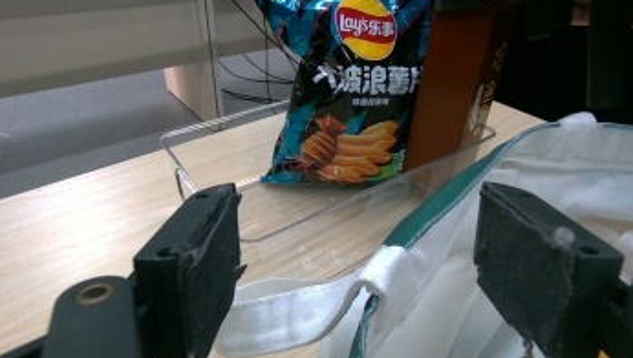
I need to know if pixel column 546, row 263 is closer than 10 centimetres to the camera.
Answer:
Yes.
